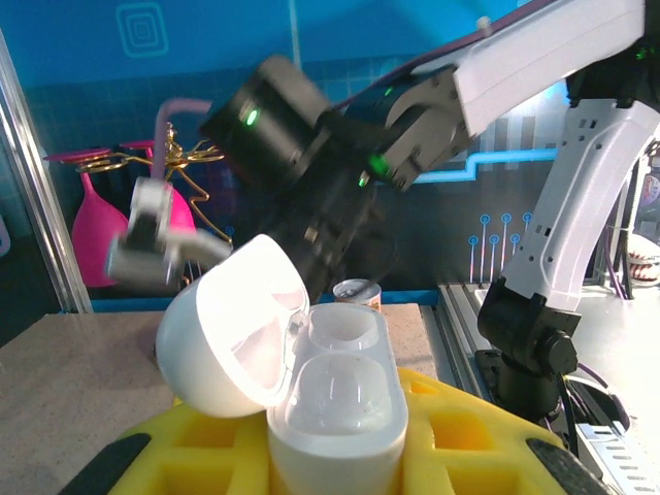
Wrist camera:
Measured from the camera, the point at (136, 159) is 18 in away.
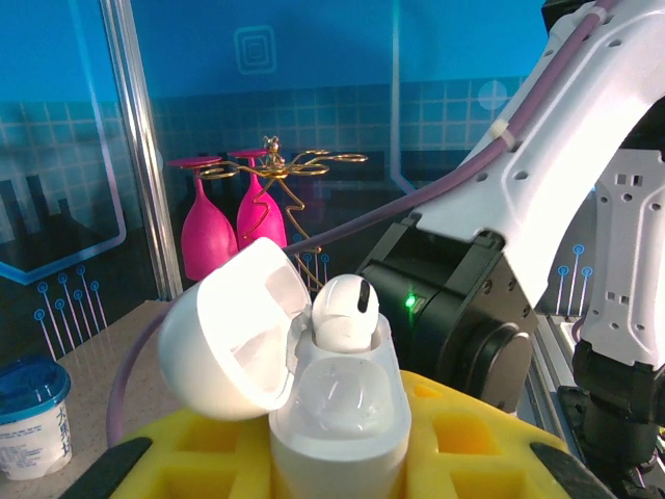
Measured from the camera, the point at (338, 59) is 27 in away.
